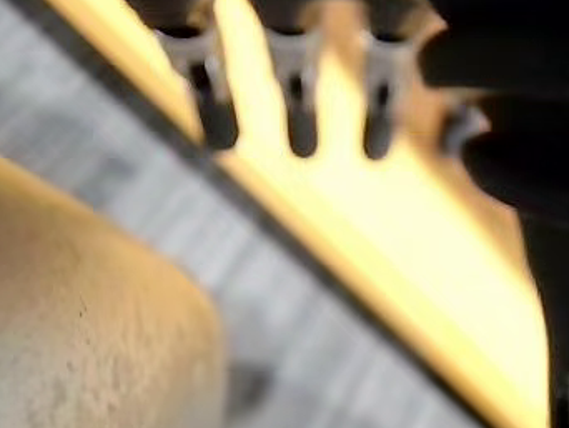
Q: What's the z-distance of the spot at (428,415) from the camera in centimeters? No need to be exact. Tell me briefly.
A: I'd estimate 73 cm.
Q: Which sits further from the lens, the spot at (553,317) or the spot at (205,169)? Tell me briefly.
A: The spot at (205,169) sits farther back.
Q: Nearer to camera: the spot at (353,407), or the spot at (35,100)? Tell me briefly.
A: The spot at (35,100) is nearer the lens.
